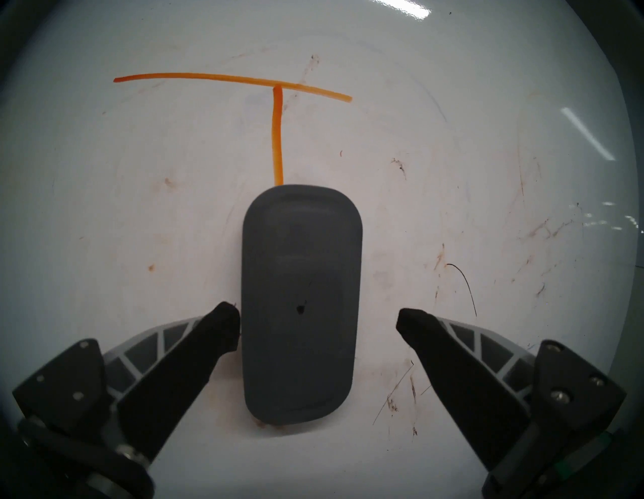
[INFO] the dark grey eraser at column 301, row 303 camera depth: 11.3 cm
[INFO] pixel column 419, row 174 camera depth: 15.4 cm
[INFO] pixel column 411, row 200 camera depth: 15.5 cm
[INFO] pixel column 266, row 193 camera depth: 10.8 cm
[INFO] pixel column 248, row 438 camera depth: 13.9 cm
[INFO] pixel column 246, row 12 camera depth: 11.0 cm
